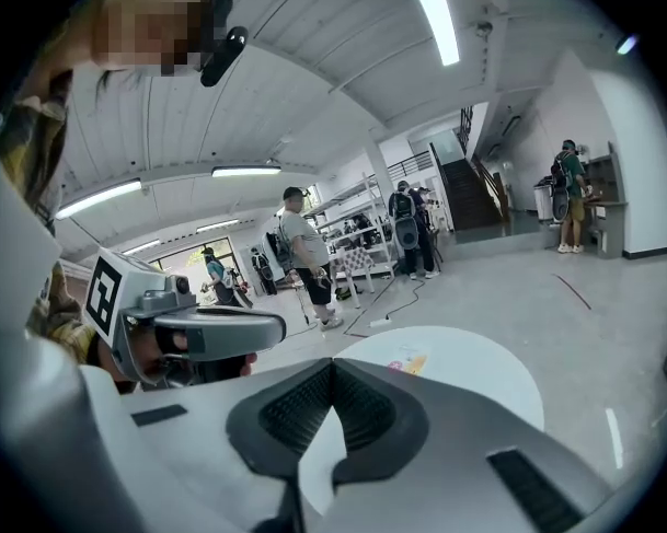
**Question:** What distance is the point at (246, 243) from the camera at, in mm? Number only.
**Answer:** 4573

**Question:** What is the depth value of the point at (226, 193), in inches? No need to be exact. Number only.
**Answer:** 124

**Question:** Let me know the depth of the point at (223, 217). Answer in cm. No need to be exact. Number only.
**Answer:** 398

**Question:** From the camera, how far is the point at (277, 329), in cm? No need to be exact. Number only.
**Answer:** 13

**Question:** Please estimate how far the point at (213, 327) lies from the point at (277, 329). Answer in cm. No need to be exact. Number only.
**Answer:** 5

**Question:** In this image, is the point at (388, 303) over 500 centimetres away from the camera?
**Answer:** No.

